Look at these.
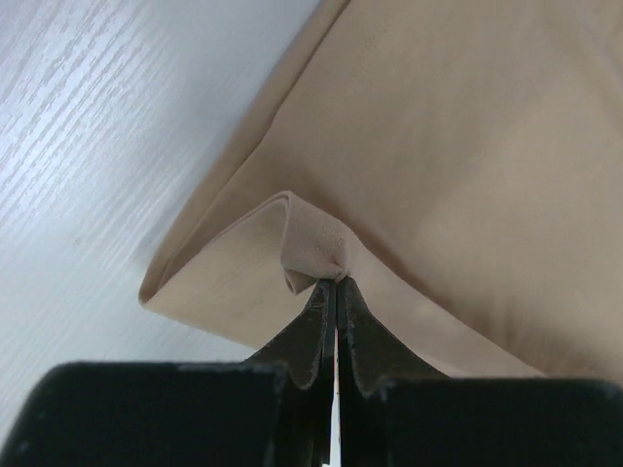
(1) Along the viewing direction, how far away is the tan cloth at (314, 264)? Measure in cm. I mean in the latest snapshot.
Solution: 15.2 centimetres
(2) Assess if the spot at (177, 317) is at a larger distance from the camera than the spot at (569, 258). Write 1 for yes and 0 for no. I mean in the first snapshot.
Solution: 0
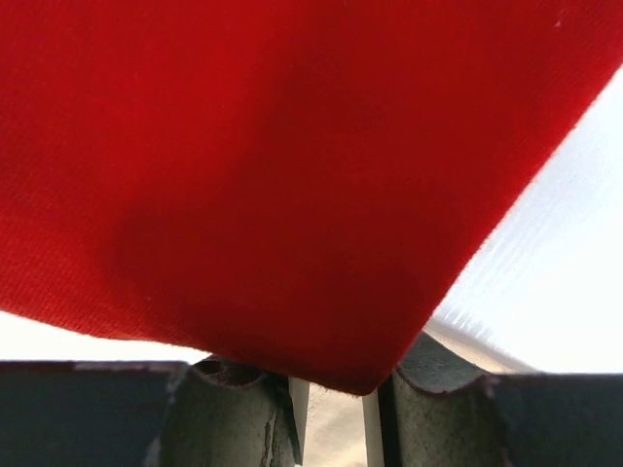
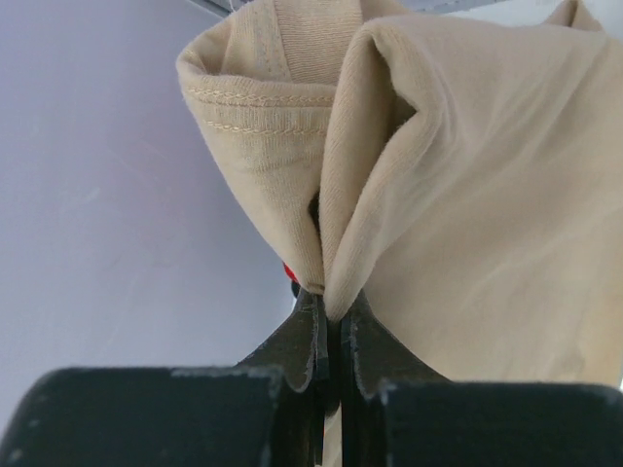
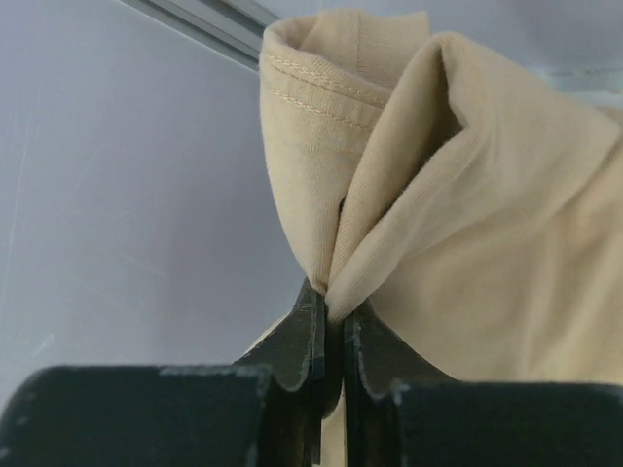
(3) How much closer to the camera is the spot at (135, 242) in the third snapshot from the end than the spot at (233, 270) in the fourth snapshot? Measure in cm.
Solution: 23.5 centimetres
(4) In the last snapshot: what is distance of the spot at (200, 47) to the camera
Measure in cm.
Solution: 27.8 centimetres
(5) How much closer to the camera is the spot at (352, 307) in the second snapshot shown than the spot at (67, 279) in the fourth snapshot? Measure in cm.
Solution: 15.6 centimetres
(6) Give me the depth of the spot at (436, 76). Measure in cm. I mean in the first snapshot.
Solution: 19.4 centimetres
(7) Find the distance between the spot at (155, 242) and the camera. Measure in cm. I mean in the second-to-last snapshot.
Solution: 40.5 centimetres
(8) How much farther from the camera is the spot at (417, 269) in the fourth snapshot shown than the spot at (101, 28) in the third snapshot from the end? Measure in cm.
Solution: 9.5 centimetres
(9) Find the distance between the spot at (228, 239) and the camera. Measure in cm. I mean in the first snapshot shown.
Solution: 19.4 centimetres
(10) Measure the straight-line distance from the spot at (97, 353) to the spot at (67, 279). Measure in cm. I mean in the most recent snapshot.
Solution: 4.9 centimetres
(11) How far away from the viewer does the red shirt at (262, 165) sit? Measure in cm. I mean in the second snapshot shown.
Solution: 7.1 centimetres
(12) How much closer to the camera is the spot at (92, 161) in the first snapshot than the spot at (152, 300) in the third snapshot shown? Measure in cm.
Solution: 24.0 centimetres
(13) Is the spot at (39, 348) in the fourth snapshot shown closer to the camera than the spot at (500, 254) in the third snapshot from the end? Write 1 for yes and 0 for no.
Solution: 0
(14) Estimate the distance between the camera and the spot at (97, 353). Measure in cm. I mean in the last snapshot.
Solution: 25.0 centimetres
